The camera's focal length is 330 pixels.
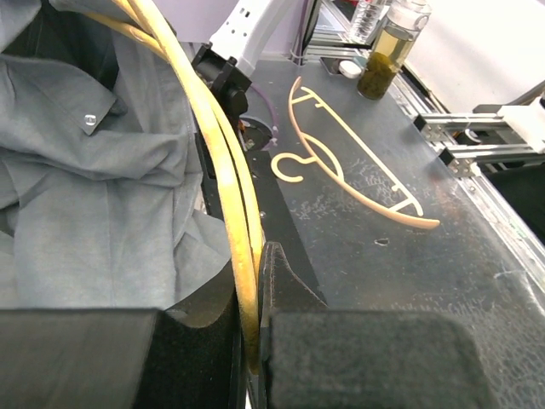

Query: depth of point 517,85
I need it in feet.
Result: 6.2 ft
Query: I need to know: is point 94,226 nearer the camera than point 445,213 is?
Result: yes
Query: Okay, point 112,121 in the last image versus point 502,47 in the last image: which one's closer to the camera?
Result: point 112,121 in the last image
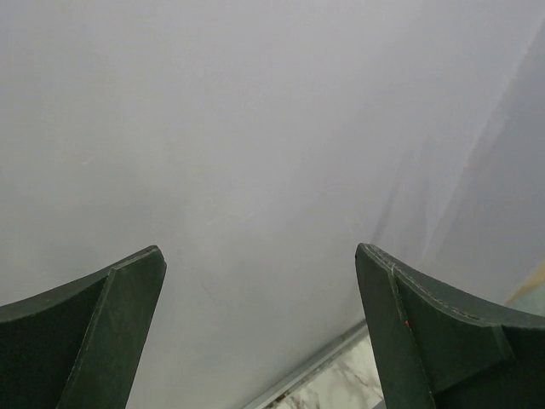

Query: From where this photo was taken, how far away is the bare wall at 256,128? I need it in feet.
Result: 0.9 ft
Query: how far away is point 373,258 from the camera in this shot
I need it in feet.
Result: 0.4 ft
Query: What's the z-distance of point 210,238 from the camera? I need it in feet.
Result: 1.0 ft
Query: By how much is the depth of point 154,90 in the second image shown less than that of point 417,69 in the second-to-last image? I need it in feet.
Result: 8.0 ft
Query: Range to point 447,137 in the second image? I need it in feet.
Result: 1.6 ft
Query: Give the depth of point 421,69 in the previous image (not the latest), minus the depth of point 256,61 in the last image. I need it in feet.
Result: 7.7 ft
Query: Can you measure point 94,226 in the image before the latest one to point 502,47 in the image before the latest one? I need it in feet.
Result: 8.0 ft
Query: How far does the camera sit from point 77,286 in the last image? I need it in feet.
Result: 0.3 ft
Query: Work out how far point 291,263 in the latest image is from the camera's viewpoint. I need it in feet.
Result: 1.3 ft
